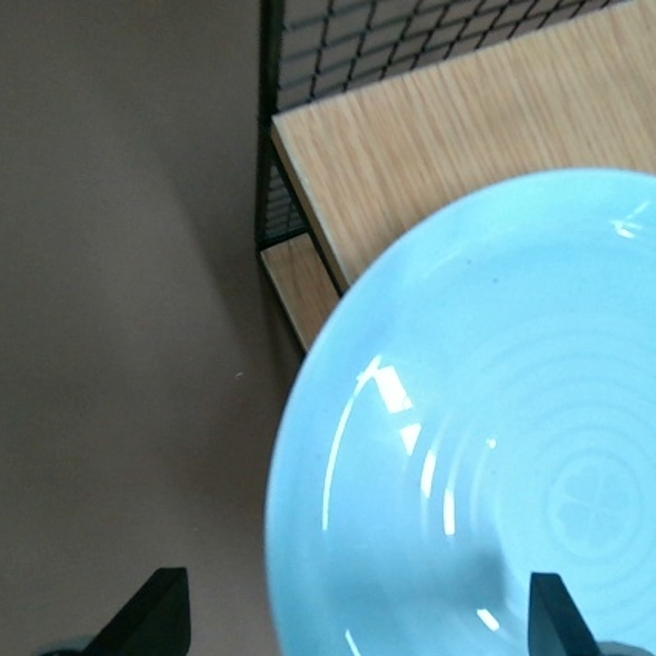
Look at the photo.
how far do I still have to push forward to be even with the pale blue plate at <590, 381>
1.0 centimeters
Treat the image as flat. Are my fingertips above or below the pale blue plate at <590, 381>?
below
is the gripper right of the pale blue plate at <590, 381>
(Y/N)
N
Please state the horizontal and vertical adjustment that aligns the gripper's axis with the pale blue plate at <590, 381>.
right 6.3 centimeters, then up 5.6 centimeters
